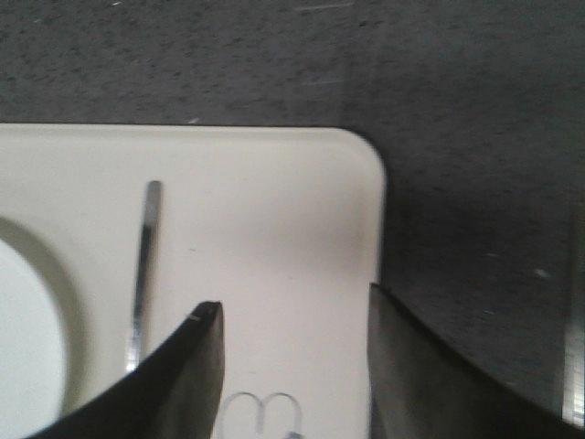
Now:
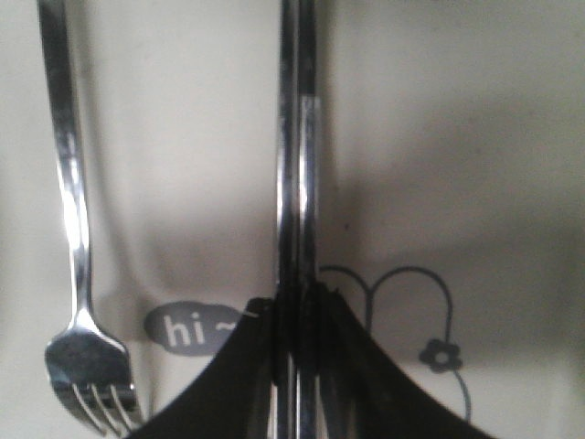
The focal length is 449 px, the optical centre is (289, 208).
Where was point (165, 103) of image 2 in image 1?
[181, 315]
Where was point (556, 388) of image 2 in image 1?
out of view
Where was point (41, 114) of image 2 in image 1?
[126, 319]
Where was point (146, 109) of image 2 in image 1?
[172, 317]
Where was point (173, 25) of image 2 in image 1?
[188, 283]
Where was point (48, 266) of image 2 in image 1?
hidden
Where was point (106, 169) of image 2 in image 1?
[150, 344]
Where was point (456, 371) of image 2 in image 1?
out of view
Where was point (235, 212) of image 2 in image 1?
hidden
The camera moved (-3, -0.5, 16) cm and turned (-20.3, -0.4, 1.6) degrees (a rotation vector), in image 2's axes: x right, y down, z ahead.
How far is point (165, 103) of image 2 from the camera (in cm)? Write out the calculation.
Match in image 1: (181, 315)
Lens distortion: small
Corrected for the turn = (181, 315) rotated by (20.3, 0.4, -1.6) degrees = (187, 157)
Disparity in y = 157 - 103 = 54 px
Pixels from centre = 157 - 208 = -51 px
Depth = (focal length * move down - pixels from centre * move ahead) / disparity = (449 * (-0.5) - (-51) * 16) / 54 = (-224.5 - (-816)) / 54 = 591.5 / 54 = 11.0 cm
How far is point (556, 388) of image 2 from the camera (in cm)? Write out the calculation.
Match in image 1: out of view, so can't triangulate
Depth by eye ≈ 13.1 cm
